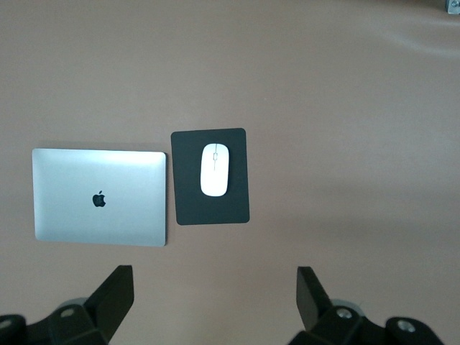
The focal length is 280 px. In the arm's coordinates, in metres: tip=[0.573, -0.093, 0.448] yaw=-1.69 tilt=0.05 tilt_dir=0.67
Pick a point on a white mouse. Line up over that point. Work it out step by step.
White mouse: at (214, 158)
Spot straight below the gripper: (235, 193)
Error right in the picture ≈ -0.043 m
Error up in the picture ≈ 0.077 m
Picture right, in the arm's axes = (cos(yaw), sin(yaw)) = (cos(-1.69), sin(-1.69)) = (-0.119, -0.993)
Picture up, in the arm's axes = (-sin(yaw), cos(yaw)) = (0.993, -0.119)
Move = error right × picture right + error up × picture up = -0.043 × (-0.119, -0.993) + 0.077 × (0.993, -0.119) = (0.082, 0.034) m
New position = tip + move = (0.573, -0.093) + (0.082, 0.034) = (0.655, -0.059) m
Distance to move = √(0.082² + 0.034²) = 0.089 m
Lined up before moving (within 0.02 m)? 0.089 ≥ 0.02, so no
